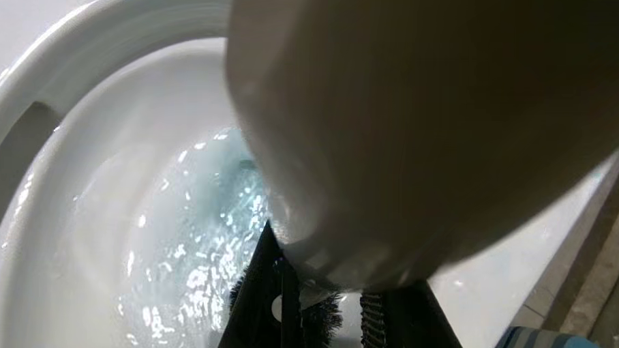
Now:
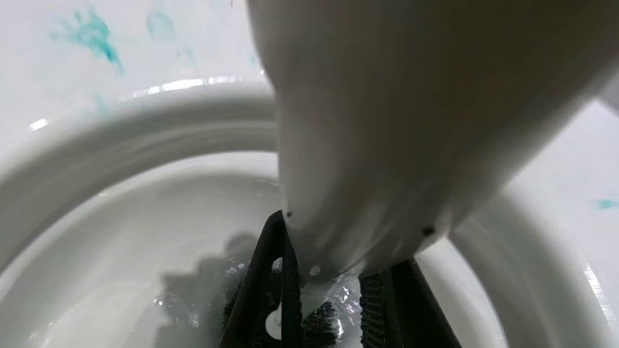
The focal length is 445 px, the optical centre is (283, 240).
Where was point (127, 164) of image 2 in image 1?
[136, 42]
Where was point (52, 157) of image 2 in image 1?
[89, 24]
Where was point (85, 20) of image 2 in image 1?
out of view
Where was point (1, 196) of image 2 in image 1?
[61, 49]
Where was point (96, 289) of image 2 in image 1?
[122, 151]
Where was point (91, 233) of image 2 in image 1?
[116, 101]
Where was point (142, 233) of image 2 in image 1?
[152, 107]
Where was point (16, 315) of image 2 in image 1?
[69, 157]
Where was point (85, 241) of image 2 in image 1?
[113, 108]
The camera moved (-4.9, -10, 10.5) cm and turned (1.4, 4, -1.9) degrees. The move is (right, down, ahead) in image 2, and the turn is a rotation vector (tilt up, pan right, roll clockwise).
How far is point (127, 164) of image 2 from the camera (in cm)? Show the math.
Match in image 1: (136, 42)
Lens distortion: small
Without the rotation = (136, 42) rotated by (-1.4, -4, 1.9) degrees = (109, 45)
Parallax in y = 45 - 164 = -119 px
Pixels from centre = 45 - 240 = -195 px
Depth = (focal length * move down - pixels from centre * move ahead) / parallax = (445 * (-10) - (-195) * 10.5) / (-119) = (-4450 - (-2047.5)) / (-119) = -2402.5 / (-119) = 20.2 cm
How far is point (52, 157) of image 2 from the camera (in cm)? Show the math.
Match in image 1: (89, 24)
Lens distortion: small
Without the rotation = (89, 24) rotated by (-1.4, -4, 1.9) degrees = (61, 23)
Parallax in y = 23 - 157 = -134 px
Pixels from centre = 23 - 240 = -217 px
Depth = (focal length * move down - pixels from centre * move ahead) / parallax = (445 * (-10) - (-217) * 10.5) / (-134) = (-4450 - (-2278.5)) / (-134) = -2171.5 / (-134) = 16.2 cm
